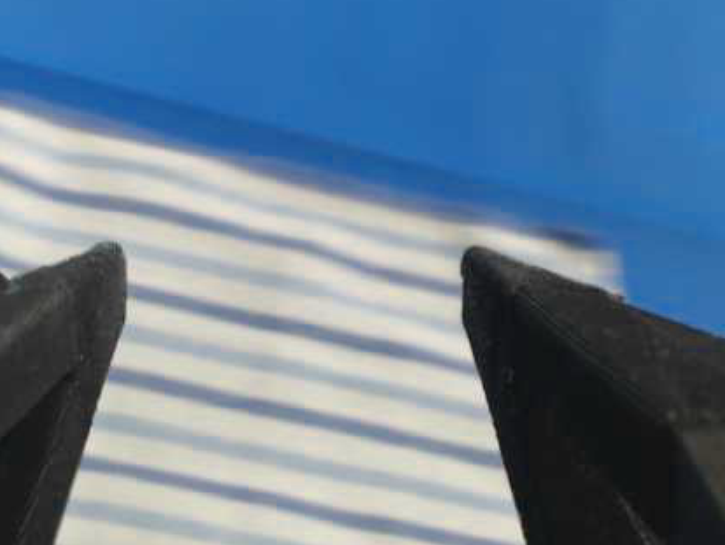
Q: What is the depth value of the towel at x=305, y=381? Use a full sentence.
A: The towel at x=305, y=381 has a depth from the camera of 32.9 centimetres.
Q: What's the range from the camera to point x=510, y=340? Use a full sentence.
A: The range from the camera to point x=510, y=340 is 14.2 centimetres.
Q: If I'm looking through this camera, how far away is point x=690, y=349? Use a full sentence.
A: The estimated depth of point x=690, y=349 from the camera is 11.4 centimetres.
Q: Looking at this photo, what's the depth of point x=232, y=381? Use a full sentence.
A: In camera coordinates, point x=232, y=381 has a depth of 32.2 centimetres.
Q: Give the depth of point x=140, y=444 relative to the camera. Use a full sentence.
A: From the viewpoint of this photo, point x=140, y=444 is 30.6 centimetres away.
Q: What's the range from the camera to point x=398, y=333? Use a full sentence.
A: The distance from the camera to point x=398, y=333 is 34.6 centimetres.
Q: Checking: how far is point x=326, y=60 from my camera right now? Use a full sentence.
A: In this image, the depth of point x=326, y=60 is roughly 38.5 centimetres.
